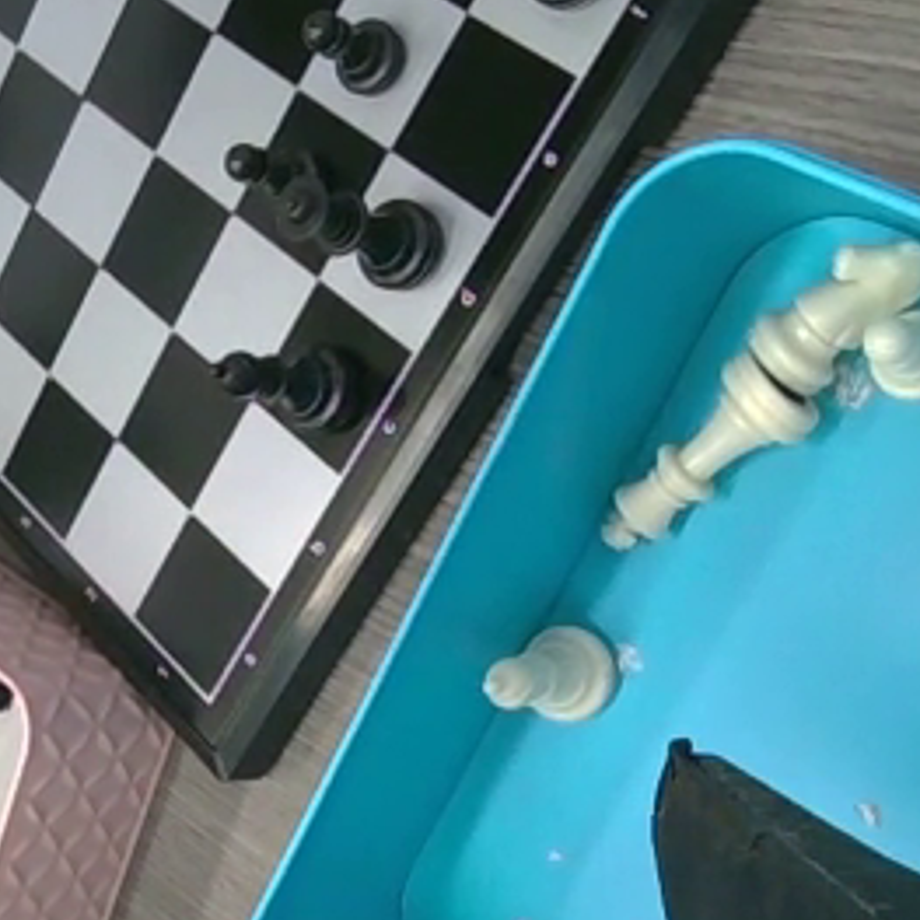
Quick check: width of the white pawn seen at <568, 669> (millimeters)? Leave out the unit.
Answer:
18
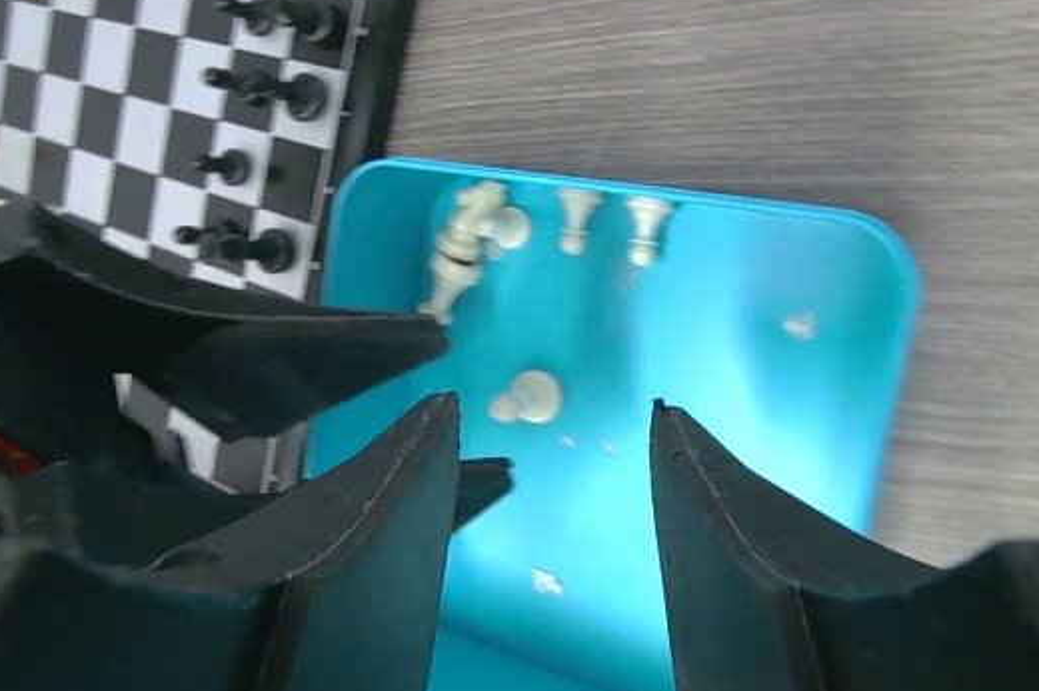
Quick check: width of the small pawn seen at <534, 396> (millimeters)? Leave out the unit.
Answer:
19
